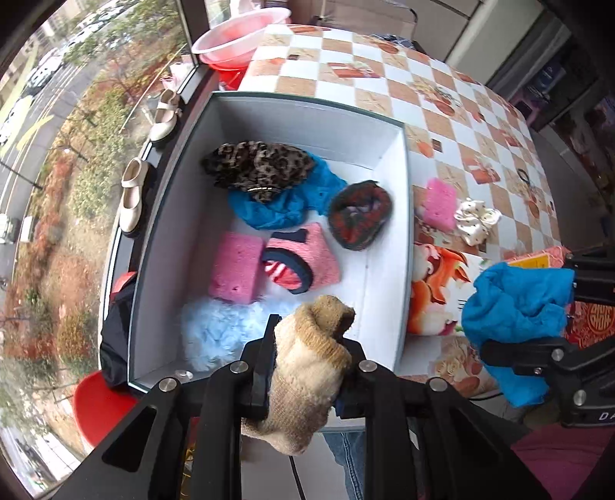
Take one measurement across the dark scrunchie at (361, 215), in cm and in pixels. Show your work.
True size ≈ 5.2 cm
Opposite edges: (336, 195), (379, 232)
Size in pixels = √((379 - 336)² + (232 - 195)²) = 57 px
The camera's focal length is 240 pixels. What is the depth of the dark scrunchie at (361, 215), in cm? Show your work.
Depth = focal length · true size / size in pixels = 240 · 5.2 / 57 = 21.9 cm
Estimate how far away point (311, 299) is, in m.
0.252
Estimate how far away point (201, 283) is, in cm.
24.0
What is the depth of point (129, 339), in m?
0.137
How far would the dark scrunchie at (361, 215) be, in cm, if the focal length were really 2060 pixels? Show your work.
Depth = focal length · true size / size in pixels = 2060 · 5.2 / 57 = 187.9 cm
